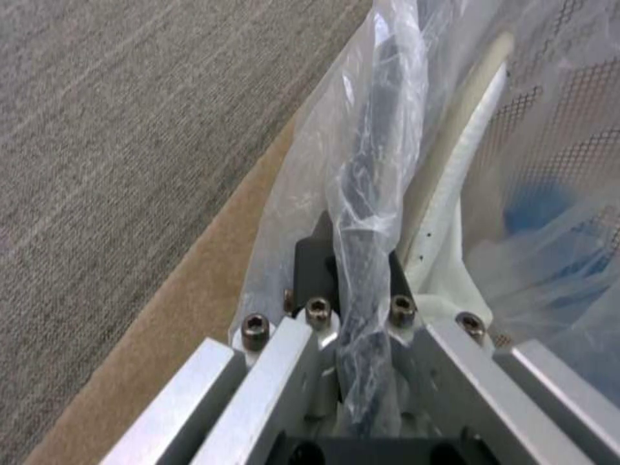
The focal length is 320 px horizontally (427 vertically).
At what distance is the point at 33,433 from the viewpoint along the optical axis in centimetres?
32.5

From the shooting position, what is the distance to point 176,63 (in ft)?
1.644

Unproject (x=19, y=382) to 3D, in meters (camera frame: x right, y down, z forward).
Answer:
(-0.314, 0.119, 0.338)

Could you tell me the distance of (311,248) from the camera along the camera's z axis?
0.125 m

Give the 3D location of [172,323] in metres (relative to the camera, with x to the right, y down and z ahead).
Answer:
(-0.164, 0.078, 0.374)

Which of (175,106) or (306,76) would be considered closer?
(175,106)

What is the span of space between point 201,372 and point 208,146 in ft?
1.391

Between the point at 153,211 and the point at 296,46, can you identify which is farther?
the point at 296,46

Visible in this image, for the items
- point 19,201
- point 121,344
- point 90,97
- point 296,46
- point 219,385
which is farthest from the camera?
point 296,46

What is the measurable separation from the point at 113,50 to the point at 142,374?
0.380m

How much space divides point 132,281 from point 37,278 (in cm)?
10.7

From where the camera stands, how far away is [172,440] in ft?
0.206

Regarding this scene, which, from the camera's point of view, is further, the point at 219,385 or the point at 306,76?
the point at 306,76

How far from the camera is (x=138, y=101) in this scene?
0.468 metres

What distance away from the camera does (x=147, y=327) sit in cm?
36.8

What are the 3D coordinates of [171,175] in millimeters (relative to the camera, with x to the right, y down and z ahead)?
(-194, -63, 439)

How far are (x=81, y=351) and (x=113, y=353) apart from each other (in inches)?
1.53

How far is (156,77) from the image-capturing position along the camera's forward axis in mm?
487

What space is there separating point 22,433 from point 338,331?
0.403 metres

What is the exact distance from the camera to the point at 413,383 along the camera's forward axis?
0.313 feet

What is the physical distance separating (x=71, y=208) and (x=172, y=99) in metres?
0.180

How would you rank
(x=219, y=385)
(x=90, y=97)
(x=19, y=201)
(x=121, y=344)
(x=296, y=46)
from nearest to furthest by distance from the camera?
(x=219, y=385), (x=121, y=344), (x=19, y=201), (x=90, y=97), (x=296, y=46)

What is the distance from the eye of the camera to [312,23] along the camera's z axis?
1.889ft
